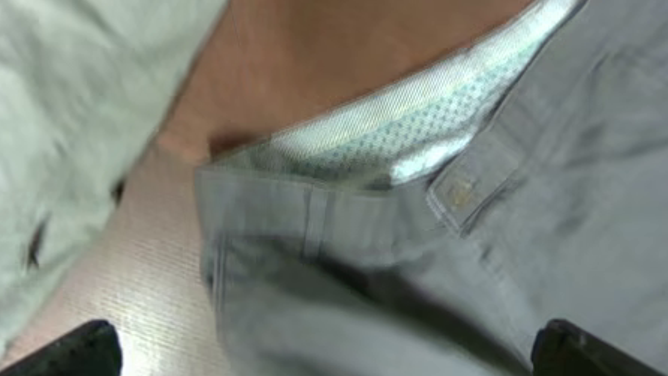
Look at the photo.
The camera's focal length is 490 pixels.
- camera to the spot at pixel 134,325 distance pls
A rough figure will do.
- 318mm.
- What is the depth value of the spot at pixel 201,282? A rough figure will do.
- 324mm.
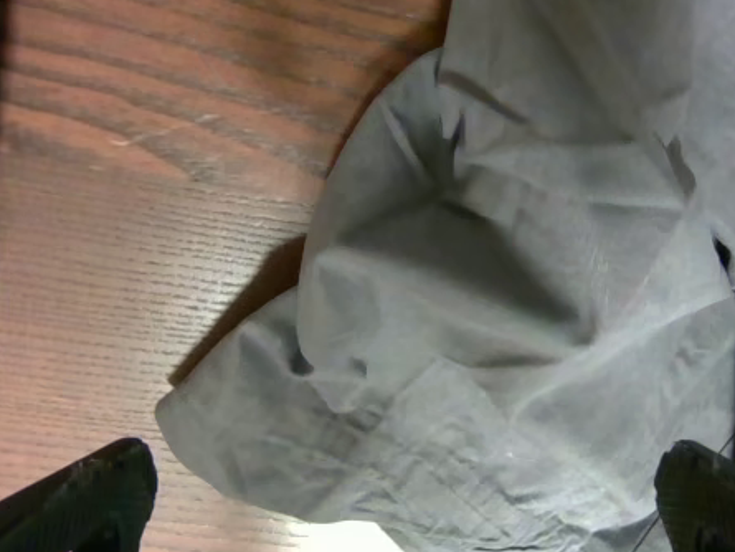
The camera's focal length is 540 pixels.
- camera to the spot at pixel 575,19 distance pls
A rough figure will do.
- 183mm.
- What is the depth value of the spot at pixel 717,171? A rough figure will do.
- 204mm.
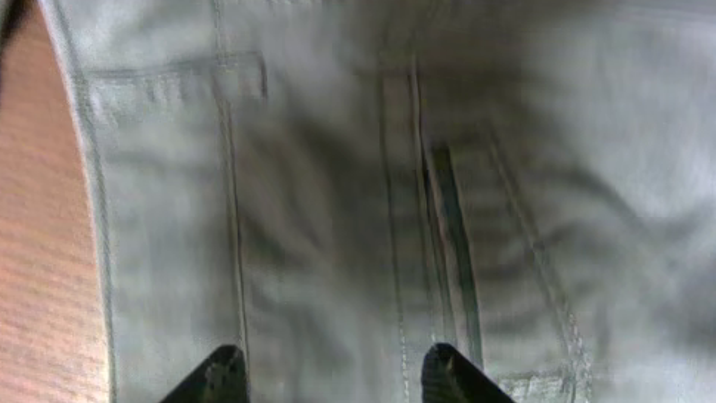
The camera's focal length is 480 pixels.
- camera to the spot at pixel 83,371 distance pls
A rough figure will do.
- 152mm.
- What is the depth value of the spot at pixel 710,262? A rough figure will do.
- 143mm.
